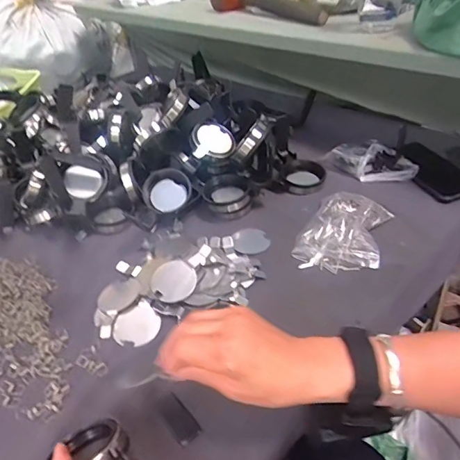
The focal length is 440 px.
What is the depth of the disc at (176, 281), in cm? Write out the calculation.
Edges: (150, 282), (197, 282)
Actual size ≈ 5.7 cm
Size in the image = 197 − 150 = 47 px
Distance from the camera = focal length × actual size / size in the image = 440 × 5.7 / 47 = 53.4 cm
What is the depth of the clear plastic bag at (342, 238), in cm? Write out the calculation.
Edges: (291, 252), (379, 252)
Actual size ≈ 12.0 cm
Size in the image = 379 − 291 = 88 px
Distance from the camera = focal length × actual size / size in the image = 440 × 12.0 / 88 = 60.0 cm
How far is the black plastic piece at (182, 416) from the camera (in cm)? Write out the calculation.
Edges: (161, 397), (193, 440)
Actual size ≈ 5.1 cm
Size in the image = √((193 − 161)² + (440 − 397)²) = 54 px
Distance from the camera = focal length × actual size / size in the image = 440 × 5.1 / 54 = 41.6 cm
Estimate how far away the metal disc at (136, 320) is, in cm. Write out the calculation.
Edges: (115, 341), (157, 314)
Actual size ≈ 6.0 cm
Size in the image = √((157 − 115)² + (341 − 314)²) = 50 px
Distance from the camera = focal length × actual size / size in the image = 440 × 6.0 / 50 = 52.8 cm
